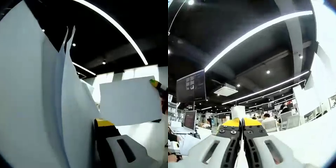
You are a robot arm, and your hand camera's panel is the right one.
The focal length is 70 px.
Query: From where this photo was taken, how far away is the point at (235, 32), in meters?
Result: About 1.75 metres
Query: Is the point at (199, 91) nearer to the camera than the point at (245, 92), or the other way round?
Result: The point at (199, 91)
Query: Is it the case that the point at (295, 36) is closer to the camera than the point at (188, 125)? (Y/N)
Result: N
